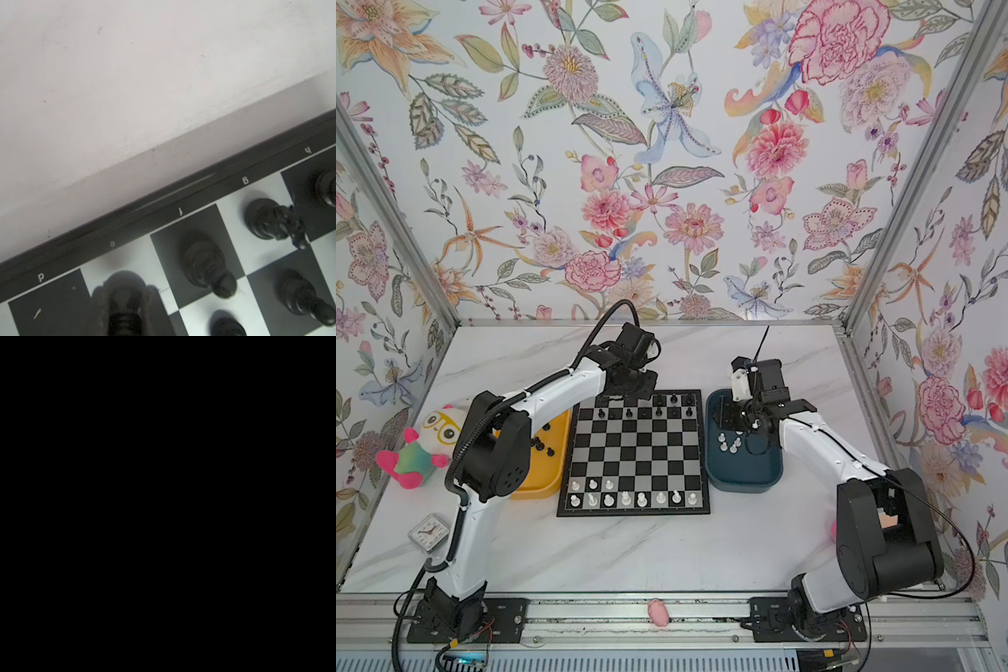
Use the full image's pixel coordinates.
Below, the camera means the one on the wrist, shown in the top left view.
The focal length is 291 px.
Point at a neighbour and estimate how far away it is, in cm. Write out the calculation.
Position in the image: (206, 261)
Opposite edges: (186, 277), (225, 258)
Apparent size = √((225 - 186)² + (277 - 258)²) = 43 px
Actual size ≈ 1.9 cm
Distance = focal length · actual size / apparent size = 291 · 1.9 / 43 = 12.9 cm
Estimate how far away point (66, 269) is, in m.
0.135
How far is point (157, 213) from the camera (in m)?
0.140
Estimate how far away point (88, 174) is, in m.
0.160
